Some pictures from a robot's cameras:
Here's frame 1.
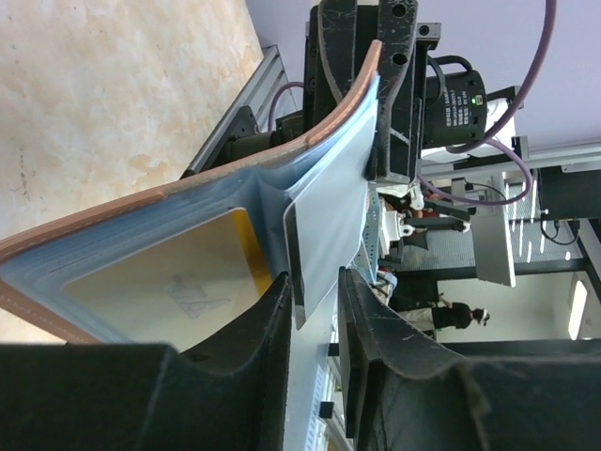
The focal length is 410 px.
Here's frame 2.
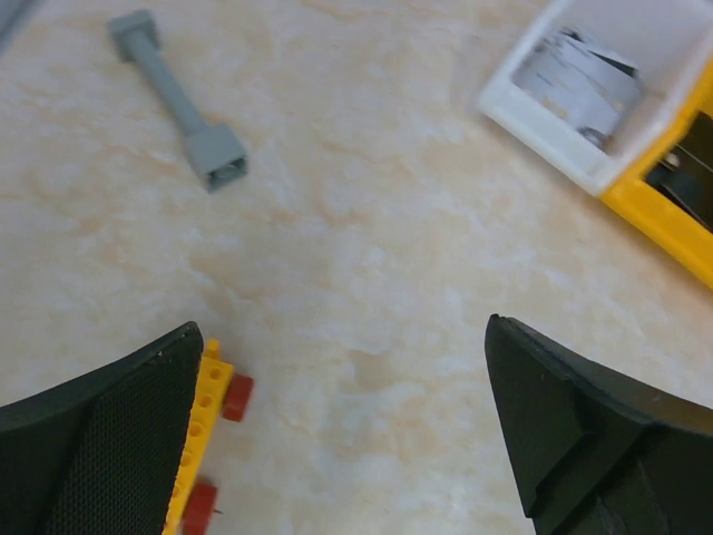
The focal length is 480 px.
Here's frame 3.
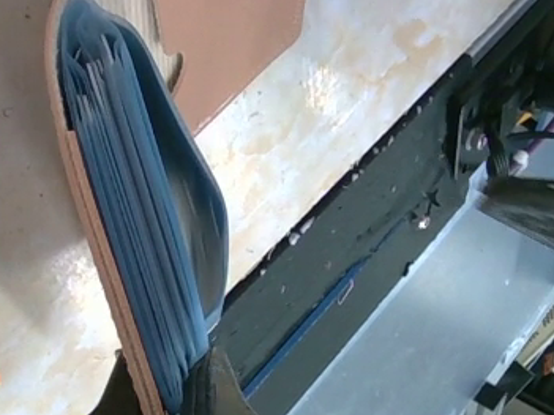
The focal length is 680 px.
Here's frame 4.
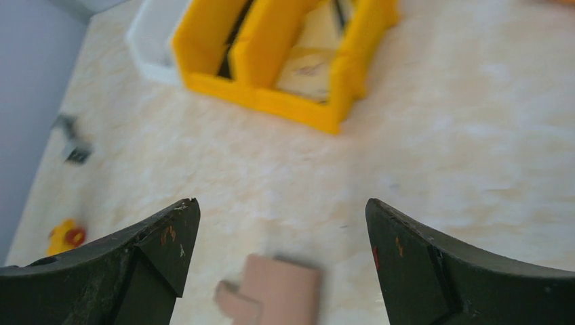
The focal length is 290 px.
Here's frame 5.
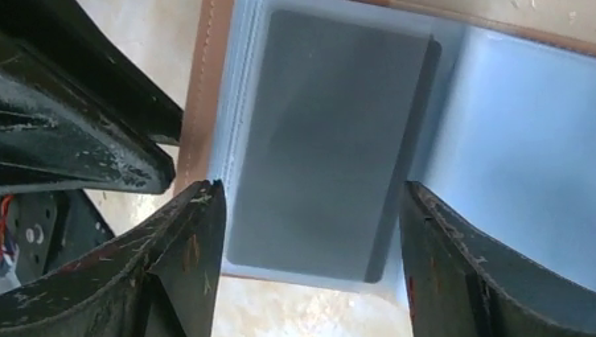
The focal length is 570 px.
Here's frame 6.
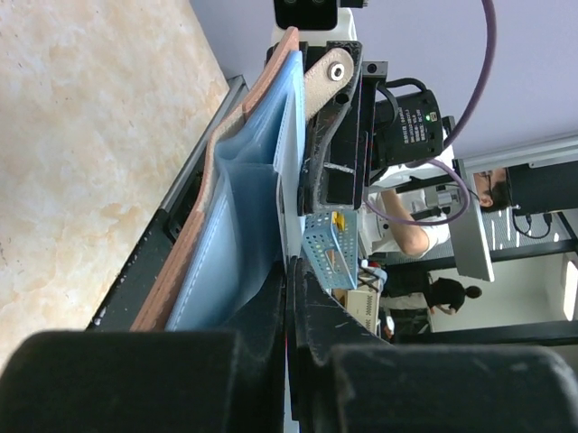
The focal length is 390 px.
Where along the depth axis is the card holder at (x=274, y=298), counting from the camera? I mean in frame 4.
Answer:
~11.5 inches.
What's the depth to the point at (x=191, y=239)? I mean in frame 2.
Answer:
~12.8 inches.
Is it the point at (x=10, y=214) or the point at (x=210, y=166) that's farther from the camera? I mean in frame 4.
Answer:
The point at (x=10, y=214).
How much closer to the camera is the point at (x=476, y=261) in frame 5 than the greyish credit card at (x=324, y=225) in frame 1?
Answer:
2.8 inches.
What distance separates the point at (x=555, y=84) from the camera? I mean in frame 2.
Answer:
~16.1 inches.
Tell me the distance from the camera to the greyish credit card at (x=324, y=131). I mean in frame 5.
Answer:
~7.0 inches.
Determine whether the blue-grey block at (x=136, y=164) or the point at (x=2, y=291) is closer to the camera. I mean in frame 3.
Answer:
The blue-grey block at (x=136, y=164).
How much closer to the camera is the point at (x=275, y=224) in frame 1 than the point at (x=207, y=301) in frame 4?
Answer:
7.3 inches.
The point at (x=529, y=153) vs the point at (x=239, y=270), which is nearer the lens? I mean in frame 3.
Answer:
The point at (x=239, y=270).
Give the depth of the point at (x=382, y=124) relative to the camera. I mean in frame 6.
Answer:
~12.2 inches.
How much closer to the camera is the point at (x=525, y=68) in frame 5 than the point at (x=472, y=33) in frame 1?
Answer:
18.9 inches.
